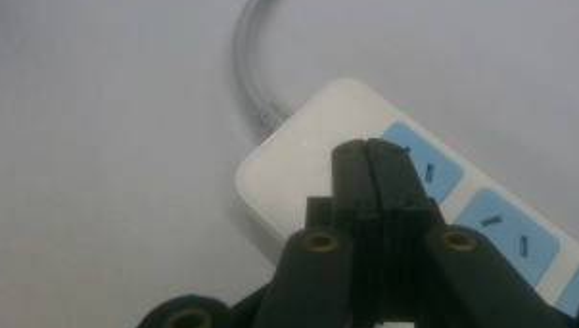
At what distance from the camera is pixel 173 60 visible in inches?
8.74

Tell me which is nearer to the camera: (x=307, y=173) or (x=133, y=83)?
(x=307, y=173)

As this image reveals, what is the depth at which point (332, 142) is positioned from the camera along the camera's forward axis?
0.538ft

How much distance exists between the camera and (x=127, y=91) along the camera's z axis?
0.216 m

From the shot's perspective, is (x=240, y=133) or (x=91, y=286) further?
(x=240, y=133)

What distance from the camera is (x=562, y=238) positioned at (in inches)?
5.58

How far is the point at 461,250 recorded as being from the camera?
6.8cm

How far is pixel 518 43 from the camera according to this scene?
0.212 metres

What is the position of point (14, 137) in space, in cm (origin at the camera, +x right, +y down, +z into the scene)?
(-13.0, -1.3, 21.0)

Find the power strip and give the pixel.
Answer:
(298,162)

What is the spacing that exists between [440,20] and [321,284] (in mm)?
204

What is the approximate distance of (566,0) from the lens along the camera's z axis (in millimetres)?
221

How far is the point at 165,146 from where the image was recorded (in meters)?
0.202

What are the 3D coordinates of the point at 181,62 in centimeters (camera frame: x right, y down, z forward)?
(-5.6, -5.3, 22.1)

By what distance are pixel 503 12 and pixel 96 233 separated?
9.27 inches

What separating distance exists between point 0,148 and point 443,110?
0.212m

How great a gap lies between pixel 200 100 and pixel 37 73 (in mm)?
88

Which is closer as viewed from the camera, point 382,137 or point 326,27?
point 382,137
